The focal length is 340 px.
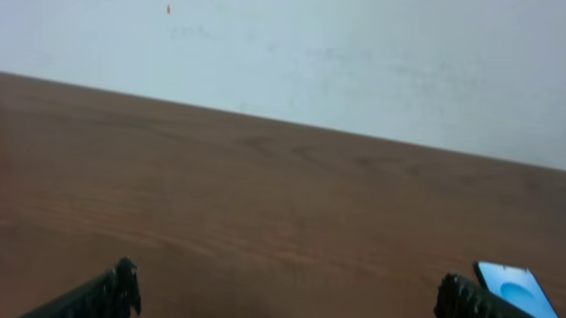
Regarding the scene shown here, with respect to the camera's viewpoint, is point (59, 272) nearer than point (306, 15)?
Yes

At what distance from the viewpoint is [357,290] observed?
36.7 centimetres

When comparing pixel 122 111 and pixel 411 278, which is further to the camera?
pixel 122 111

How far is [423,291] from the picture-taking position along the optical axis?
0.379m

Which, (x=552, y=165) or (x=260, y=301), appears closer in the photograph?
(x=260, y=301)

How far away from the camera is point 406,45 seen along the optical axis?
0.589 meters

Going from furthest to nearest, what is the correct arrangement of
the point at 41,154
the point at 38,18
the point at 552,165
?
1. the point at 552,165
2. the point at 38,18
3. the point at 41,154

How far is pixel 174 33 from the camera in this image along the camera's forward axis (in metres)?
0.591

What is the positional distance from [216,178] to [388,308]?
276mm

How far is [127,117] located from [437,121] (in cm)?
57.0

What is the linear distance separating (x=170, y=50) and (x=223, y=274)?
0.423m

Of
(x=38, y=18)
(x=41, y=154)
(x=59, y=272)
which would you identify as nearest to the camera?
(x=59, y=272)

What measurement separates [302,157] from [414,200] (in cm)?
18.8

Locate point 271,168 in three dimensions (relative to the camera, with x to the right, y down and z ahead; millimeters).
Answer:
(-18, 15, 530)

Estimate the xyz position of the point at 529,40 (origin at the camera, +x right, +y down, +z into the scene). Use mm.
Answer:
(422, -203, 578)

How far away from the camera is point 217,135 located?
581 millimetres

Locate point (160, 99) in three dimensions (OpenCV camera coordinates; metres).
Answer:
(-0.234, -0.114, 0.657)

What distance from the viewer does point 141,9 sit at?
0.574 m

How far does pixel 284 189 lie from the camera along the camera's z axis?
493 millimetres

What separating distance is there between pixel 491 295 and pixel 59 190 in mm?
468

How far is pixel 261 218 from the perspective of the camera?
435 mm

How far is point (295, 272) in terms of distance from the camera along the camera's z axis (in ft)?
1.222

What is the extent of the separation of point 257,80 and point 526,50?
473 millimetres
